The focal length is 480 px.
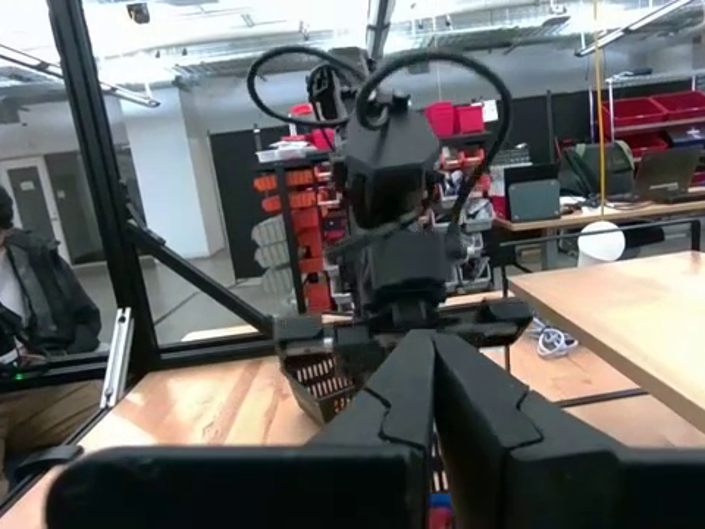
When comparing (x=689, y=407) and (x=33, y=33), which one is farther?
(x=33, y=33)

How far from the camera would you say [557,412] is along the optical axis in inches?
2.56

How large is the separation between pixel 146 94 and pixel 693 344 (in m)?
4.668

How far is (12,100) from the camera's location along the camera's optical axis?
3875 millimetres

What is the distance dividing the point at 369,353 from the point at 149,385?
0.503 meters

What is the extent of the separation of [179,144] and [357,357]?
14.230ft

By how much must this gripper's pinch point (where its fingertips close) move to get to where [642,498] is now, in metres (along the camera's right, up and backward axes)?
(0.004, 0.002, 0.074)

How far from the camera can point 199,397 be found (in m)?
0.635

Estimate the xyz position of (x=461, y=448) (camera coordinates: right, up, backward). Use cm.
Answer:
(1.8, -3.0, -7.6)

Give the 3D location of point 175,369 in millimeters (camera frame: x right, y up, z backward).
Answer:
(-271, -162, -747)

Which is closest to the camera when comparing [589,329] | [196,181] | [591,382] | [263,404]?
[589,329]

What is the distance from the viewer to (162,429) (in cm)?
56.4

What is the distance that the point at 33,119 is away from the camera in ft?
12.813

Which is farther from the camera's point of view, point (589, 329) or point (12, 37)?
point (12, 37)

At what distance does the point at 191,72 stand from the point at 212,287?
393.9 cm

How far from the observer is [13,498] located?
47.3 centimetres

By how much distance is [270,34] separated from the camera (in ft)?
12.526

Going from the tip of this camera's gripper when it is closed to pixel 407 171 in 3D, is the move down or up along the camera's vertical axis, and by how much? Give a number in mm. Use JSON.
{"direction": "up", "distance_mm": 79}

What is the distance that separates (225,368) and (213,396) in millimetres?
92

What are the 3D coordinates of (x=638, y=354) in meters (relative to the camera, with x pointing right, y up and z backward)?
(0.160, -0.051, -0.255)

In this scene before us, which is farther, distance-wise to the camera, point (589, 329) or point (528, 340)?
point (528, 340)

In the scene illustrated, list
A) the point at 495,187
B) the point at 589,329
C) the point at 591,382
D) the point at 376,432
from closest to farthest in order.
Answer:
the point at 376,432, the point at 589,329, the point at 591,382, the point at 495,187

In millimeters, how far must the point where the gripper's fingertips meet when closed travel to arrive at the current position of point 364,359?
215

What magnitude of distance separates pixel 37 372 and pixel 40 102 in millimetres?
3964

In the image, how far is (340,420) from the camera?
65mm

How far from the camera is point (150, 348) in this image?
750 mm

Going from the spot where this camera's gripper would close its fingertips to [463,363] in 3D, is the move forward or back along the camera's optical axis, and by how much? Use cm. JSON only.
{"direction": "back", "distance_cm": 2.4}
